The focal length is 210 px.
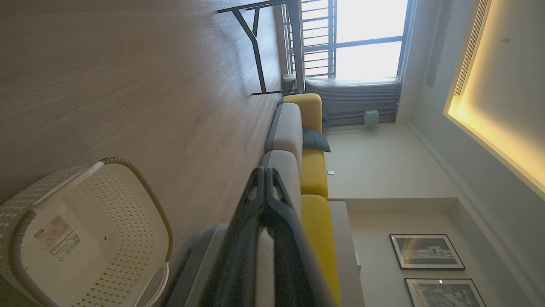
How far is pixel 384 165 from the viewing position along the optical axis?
2.770m

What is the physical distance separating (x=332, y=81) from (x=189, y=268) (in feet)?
11.207

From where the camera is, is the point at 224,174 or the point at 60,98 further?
the point at 224,174

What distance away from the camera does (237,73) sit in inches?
57.57

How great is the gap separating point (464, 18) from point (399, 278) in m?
2.793

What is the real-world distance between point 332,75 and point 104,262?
12.114ft

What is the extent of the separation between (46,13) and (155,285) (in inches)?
24.05

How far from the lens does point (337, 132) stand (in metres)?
3.640

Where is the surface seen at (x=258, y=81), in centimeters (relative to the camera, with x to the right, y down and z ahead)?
(-12.0, -63.1, 201.4)

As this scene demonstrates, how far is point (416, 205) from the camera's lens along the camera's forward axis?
231.8cm

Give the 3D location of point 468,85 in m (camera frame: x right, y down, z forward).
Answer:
(2.191, -0.685, 2.215)

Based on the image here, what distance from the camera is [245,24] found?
1321mm

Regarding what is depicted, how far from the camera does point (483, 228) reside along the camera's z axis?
1826 millimetres

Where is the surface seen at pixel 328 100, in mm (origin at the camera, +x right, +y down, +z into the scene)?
(1000, -797, 3565)

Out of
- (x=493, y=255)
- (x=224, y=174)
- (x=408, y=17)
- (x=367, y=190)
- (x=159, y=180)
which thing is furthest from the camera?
(x=408, y=17)

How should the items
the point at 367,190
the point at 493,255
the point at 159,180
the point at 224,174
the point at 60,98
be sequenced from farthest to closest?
the point at 367,190
the point at 493,255
the point at 224,174
the point at 159,180
the point at 60,98

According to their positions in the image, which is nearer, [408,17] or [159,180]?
[159,180]

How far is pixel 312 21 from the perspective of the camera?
317.0 centimetres

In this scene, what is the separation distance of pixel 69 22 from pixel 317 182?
7.101 feet

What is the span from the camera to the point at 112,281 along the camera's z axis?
443 mm

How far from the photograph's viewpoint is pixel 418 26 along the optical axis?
2724 millimetres

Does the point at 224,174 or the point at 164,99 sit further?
the point at 224,174

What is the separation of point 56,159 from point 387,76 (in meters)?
3.967
